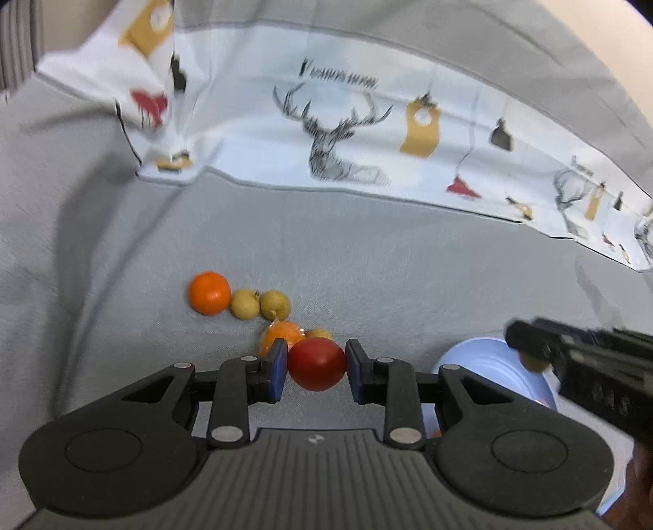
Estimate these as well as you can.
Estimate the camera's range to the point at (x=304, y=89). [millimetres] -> Roughly 412 millimetres.
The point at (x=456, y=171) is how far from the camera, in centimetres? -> Roughly 50.3 centimetres.
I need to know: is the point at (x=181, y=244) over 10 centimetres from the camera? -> Yes.
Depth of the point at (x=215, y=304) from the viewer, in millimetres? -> Roughly 254 millimetres.
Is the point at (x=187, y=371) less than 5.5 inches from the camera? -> Yes.
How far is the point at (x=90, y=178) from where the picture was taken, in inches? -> Roughly 8.2 inches.
